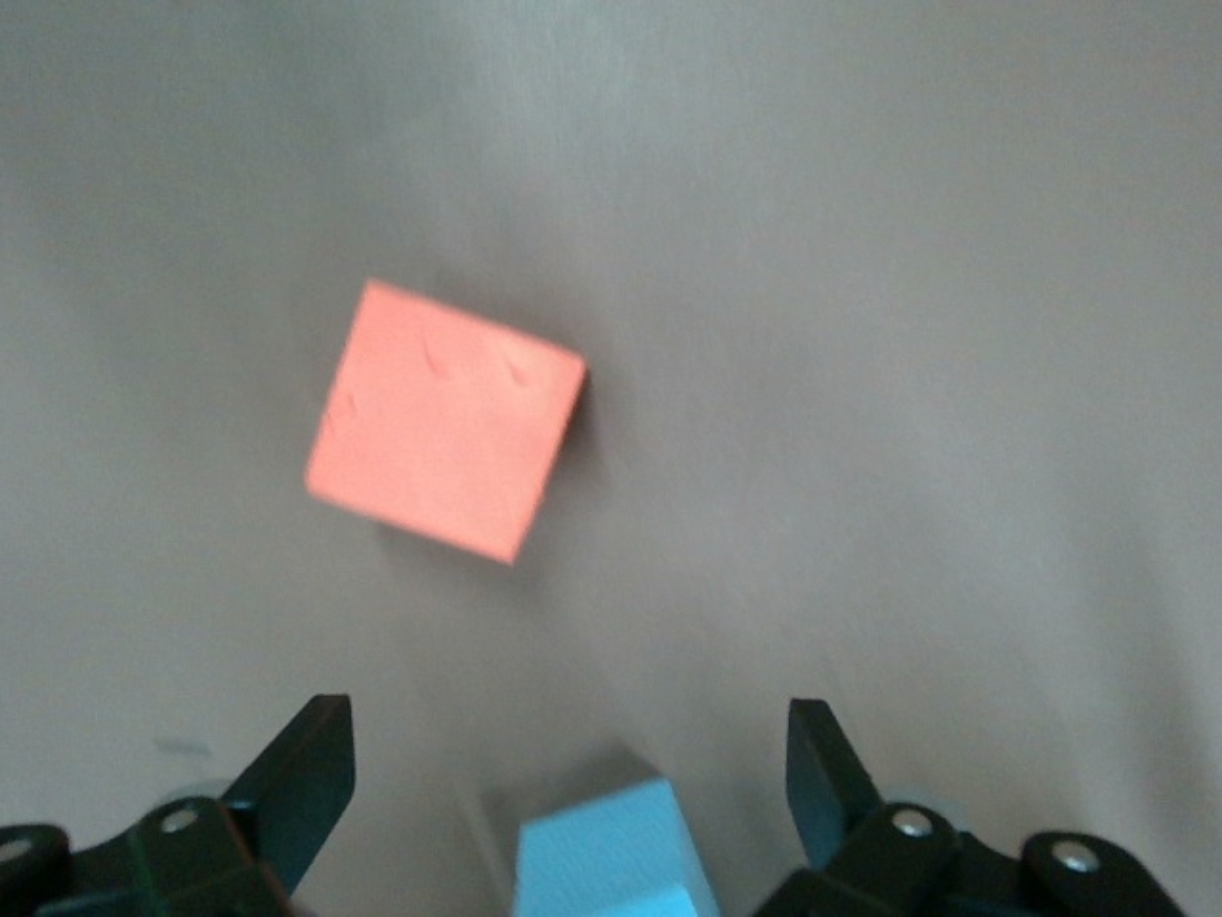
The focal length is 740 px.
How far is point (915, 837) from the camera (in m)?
0.101
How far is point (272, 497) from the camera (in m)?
0.262
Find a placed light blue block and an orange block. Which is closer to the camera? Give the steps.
Placed light blue block: at (613, 854), depth ≈ 25.4 cm
Orange block: at (451, 402), depth ≈ 19.9 cm
Depths: 19.9 < 25.4
Closer to the camera: orange block
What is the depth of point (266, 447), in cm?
25.9
